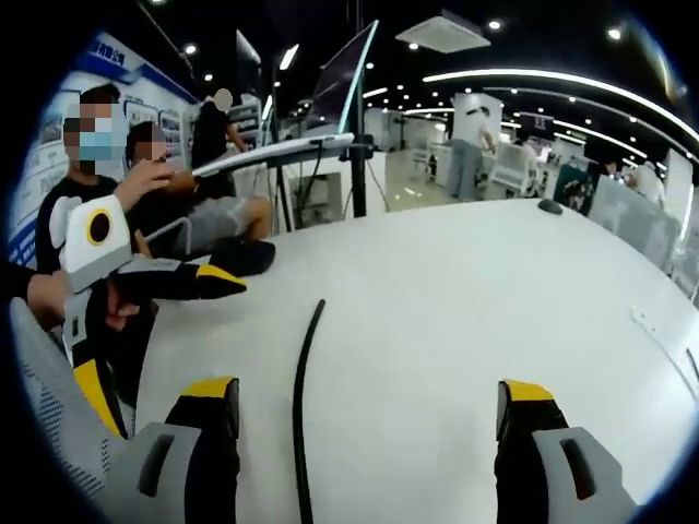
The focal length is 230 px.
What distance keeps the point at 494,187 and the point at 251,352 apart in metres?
3.065

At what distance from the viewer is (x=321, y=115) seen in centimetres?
40.9

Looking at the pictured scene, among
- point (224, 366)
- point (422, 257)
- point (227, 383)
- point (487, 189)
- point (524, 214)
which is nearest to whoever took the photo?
point (227, 383)

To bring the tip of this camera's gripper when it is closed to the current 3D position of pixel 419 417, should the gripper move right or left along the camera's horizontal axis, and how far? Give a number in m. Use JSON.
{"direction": "right", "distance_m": 0.036}

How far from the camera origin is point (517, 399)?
0.232 feet

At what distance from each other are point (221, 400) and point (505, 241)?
0.414 metres

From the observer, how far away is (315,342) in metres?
0.182

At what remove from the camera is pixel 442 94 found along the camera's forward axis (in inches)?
156.02

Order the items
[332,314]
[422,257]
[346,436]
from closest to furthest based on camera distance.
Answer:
[346,436] < [332,314] < [422,257]

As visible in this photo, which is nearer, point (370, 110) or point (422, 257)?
point (422, 257)

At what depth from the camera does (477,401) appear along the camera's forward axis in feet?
0.414

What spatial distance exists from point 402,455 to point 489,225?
16.47 inches

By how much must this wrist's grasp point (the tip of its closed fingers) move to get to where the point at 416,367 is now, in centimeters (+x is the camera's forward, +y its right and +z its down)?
(3.2, 4.0, 1.0)

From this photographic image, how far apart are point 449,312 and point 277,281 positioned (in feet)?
0.616

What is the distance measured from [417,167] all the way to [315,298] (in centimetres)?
462.7

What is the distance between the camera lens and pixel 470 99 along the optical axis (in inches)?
146.27

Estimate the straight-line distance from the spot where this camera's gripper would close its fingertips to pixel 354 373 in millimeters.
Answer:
34

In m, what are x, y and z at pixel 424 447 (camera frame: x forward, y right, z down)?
(0.105, 0.040, 0.107)

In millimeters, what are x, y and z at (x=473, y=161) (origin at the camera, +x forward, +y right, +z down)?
(2626, 1583, -1498)

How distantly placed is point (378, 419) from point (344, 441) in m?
0.026

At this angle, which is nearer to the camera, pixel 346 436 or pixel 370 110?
pixel 346 436

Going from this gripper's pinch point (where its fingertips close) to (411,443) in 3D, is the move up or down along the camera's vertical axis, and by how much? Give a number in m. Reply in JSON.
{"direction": "down", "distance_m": 0.043}

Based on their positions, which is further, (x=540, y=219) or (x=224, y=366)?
(x=540, y=219)

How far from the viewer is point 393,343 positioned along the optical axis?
7.03 inches

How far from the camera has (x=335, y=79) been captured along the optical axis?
0.358 m

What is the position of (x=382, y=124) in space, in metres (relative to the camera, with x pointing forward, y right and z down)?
(4.878, 0.619, -3.592)

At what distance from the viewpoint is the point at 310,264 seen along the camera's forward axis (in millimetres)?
283
